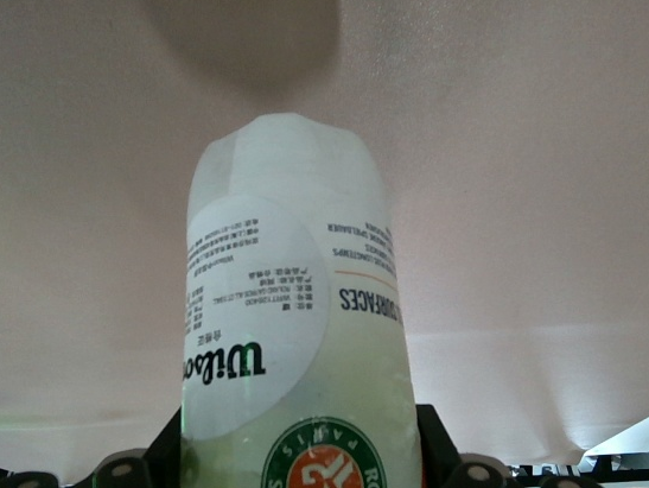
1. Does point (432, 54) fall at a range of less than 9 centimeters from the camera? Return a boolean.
false
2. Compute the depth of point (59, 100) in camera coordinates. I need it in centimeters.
22.2 centimeters
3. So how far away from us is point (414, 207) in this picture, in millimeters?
287 millimeters
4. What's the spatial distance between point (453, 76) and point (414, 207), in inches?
3.6 inches
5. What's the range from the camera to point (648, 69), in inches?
8.2 inches
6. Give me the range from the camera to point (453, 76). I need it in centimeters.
21.2 centimeters
